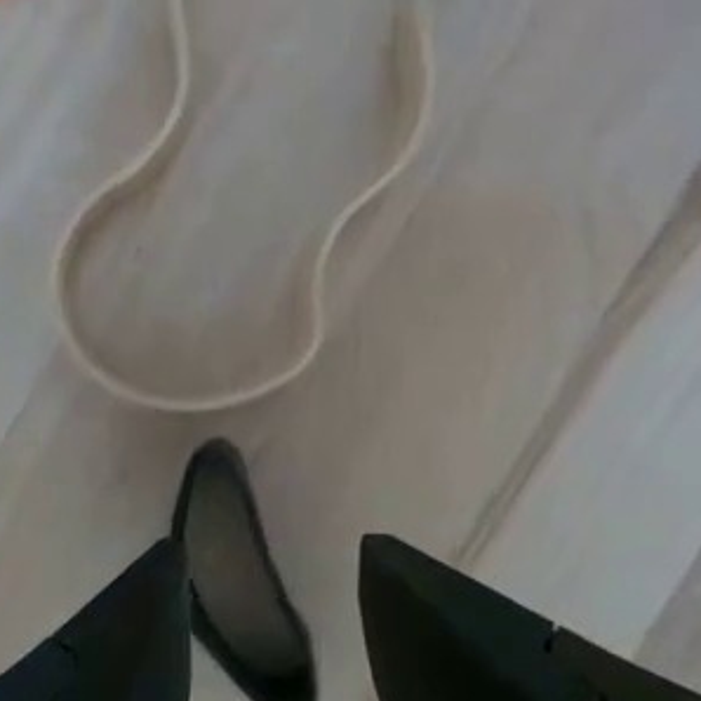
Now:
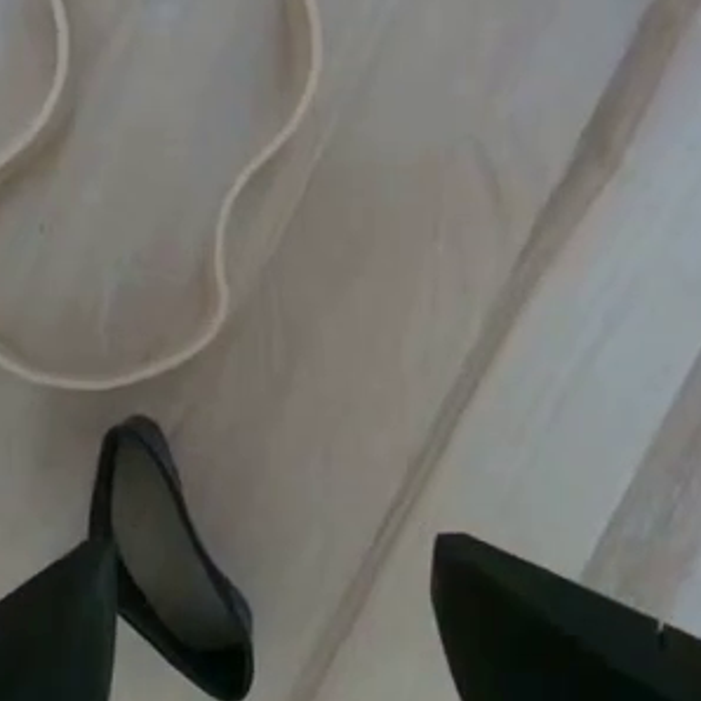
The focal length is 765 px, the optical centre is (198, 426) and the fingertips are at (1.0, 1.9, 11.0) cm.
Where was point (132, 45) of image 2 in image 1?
[248, 79]
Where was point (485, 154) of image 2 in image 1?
[583, 202]
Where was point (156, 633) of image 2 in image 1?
[223, 655]
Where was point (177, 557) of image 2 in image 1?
[248, 579]
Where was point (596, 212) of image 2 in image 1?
[690, 269]
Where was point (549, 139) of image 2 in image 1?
[647, 194]
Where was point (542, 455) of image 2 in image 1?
[616, 509]
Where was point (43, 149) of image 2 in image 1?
[153, 175]
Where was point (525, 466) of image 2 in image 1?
[599, 519]
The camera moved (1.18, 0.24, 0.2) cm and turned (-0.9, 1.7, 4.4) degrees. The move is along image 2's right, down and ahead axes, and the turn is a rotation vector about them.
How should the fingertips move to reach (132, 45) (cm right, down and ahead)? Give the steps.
In image 1: (248, 79)
Lens distortion: small
Corrected for the turn = (248, 79) rotated by (0.9, -1.7, -4.4) degrees = (198, 63)
Shift in x = 198 - 132 = 66 px
Pixels from centre = 198 - 198 = 0 px
Depth = (focal length * move right - pixels from centre * move ahead) / shift = (765 * 1.18 - 0 * 0.2) / 66 = (902.7 - 0) / 66 = 902.7 / 66 = 13.7 cm
Right of the camera = (x - centre x) * depth / focal length = (132 - 198) * 13.7 / 765 = -1.2 cm
Down from the camera = (y - centre y) * depth / focal length = (45 - 426) * 13.7 / 765 = -6.8 cm
Offset = (right, down, depth) - fingertips = (-1.2, -6.8, 13.7) - (1.0, 1.9, 11.0) = (-2.2, -8.7, 2.7) cm
Between the fingers? no
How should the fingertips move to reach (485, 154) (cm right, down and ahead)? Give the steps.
In image 1: (583, 202)
Lens distortion: small
Corrected for the turn = (583, 202) rotated by (0.9, -1.7, -4.4) degrees = (538, 164)
Shift in x = 538 - 485 = 53 px
Pixels from centre = 538 - 198 = 340 px
Depth = (focal length * move right - pixels from centre * move ahead) / shift = (765 * 1.18 - 340 * 0.2) / 53 = (902.7 - 68) / 53 = 834.7 / 53 = 15.7 cm
Right of the camera = (x - centre x) * depth / focal length = (485 - 198) * 15.7 / 765 = 5.9 cm
Down from the camera = (y - centre y) * depth / focal length = (154 - 426) * 15.7 / 765 = -5.6 cm
Offset = (right, down, depth) - fingertips = (5.9, -5.6, 15.7) - (1.0, 1.9, 11.0) = (4.9, -7.5, 4.7) cm
Between the fingers? no
